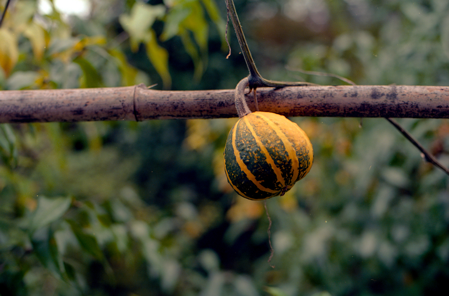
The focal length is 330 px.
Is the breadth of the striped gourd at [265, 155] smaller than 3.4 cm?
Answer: nope
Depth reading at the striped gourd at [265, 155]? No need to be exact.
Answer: about 26 cm
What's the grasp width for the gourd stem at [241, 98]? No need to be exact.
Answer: about 1 cm
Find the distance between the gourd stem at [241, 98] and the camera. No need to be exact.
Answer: about 28 cm
